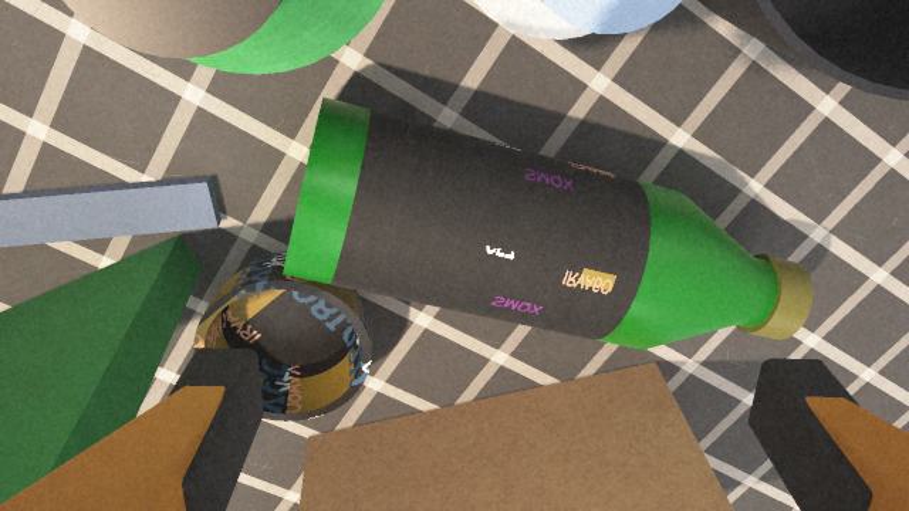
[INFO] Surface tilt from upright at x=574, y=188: 24°
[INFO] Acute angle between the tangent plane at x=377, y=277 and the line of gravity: 65°
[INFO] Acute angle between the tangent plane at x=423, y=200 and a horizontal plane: 32°
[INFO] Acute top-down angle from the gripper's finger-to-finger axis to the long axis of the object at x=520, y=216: 16°
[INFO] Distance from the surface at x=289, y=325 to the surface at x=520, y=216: 4.7 inches
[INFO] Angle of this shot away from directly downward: 30°
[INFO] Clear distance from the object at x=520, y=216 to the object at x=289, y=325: 0.3 inches
